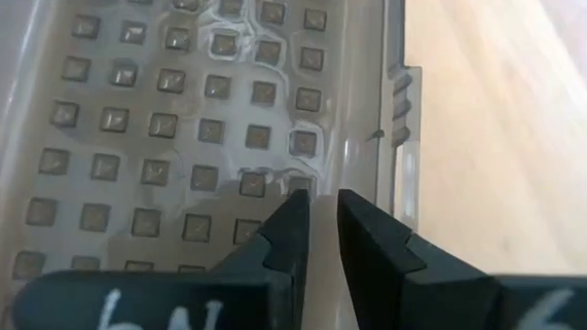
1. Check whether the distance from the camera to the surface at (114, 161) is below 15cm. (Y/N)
Y
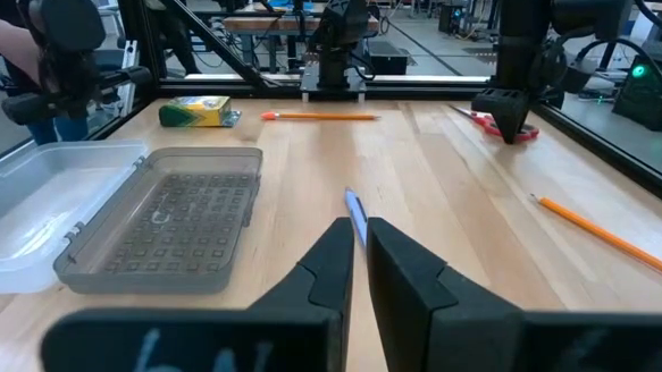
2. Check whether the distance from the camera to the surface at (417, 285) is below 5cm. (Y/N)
N
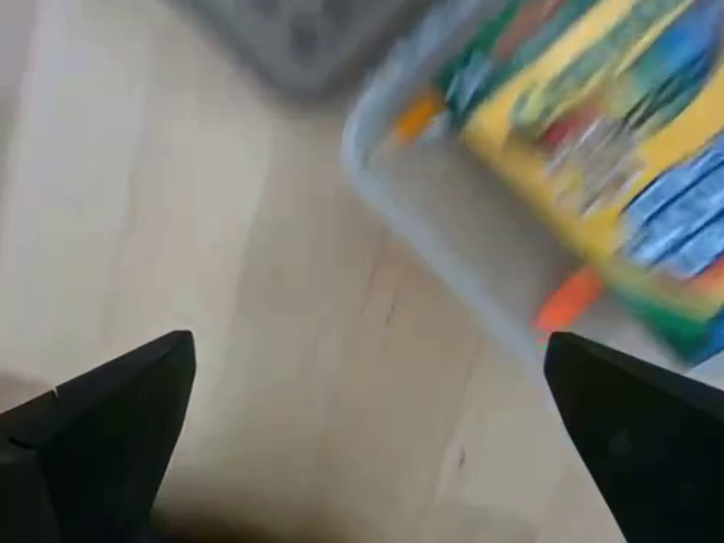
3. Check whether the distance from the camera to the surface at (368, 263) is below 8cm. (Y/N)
N
